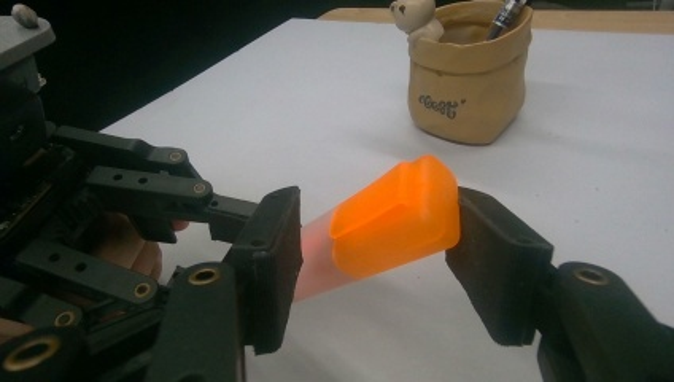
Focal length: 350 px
Prompt: Identify whichever of pixel column 89, row 144 and pixel column 568, row 209 lies farther from the camera.
A) pixel column 568, row 209
B) pixel column 89, row 144
Response: A) pixel column 568, row 209

Prompt: checking depth order, pixel column 107, row 304 or pixel column 433, row 64 nearer the camera?
A) pixel column 107, row 304
B) pixel column 433, row 64
Response: A) pixel column 107, row 304

Prompt: How far into the scene is pixel column 127, row 196, counting from the camera?
A) 8 cm
B) 5 cm
C) 14 cm
Response: C) 14 cm

Prompt: Is pixel column 512, row 45 at a shallower depth than pixel column 19, row 19?
A) Yes
B) No
Response: B) No

Prompt: What is the direct line distance between pixel column 433, row 64 and pixel column 568, row 209?
A) 6 cm
B) 12 cm
Response: B) 12 cm

